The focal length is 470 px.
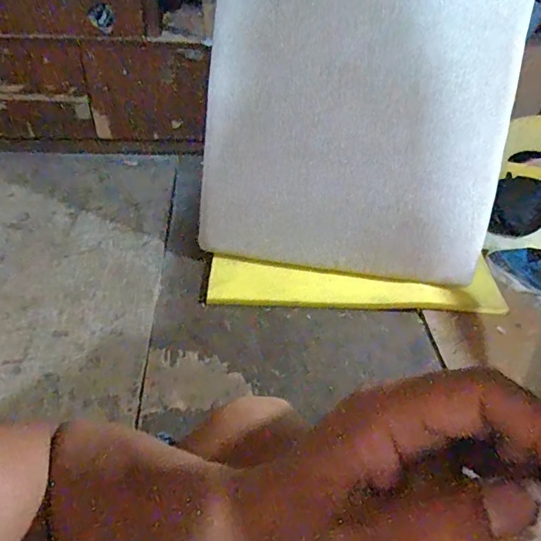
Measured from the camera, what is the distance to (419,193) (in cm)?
112.5

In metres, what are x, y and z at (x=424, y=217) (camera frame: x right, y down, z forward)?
(0.380, -0.133, 1.135)

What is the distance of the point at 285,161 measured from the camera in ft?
3.807

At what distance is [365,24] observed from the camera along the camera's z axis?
1014 millimetres

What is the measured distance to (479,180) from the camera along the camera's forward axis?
1.088 meters

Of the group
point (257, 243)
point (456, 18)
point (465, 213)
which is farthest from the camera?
point (257, 243)

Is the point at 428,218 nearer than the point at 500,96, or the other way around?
the point at 500,96

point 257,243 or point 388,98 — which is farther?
point 257,243

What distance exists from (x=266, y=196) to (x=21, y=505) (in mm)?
958

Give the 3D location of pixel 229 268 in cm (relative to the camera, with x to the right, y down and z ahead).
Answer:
(-10.2, -0.7, 118.1)

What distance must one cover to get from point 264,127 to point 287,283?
389 millimetres

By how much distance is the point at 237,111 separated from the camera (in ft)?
3.717

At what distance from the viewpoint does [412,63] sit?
3.377 ft

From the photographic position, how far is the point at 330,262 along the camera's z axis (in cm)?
120.4

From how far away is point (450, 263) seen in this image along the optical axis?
3.819 feet

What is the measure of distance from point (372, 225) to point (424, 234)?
5.09 inches

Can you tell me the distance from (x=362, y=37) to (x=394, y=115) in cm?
18.8

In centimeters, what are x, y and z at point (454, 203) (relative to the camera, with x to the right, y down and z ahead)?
(44.6, -16.5, 111.5)

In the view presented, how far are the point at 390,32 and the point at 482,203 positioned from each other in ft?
1.474

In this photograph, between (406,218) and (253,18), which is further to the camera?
(406,218)

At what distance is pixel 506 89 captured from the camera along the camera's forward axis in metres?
1.004

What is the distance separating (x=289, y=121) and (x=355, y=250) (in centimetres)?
36.1

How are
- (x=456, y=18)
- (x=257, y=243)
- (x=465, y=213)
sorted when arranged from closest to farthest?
(x=456, y=18) → (x=465, y=213) → (x=257, y=243)
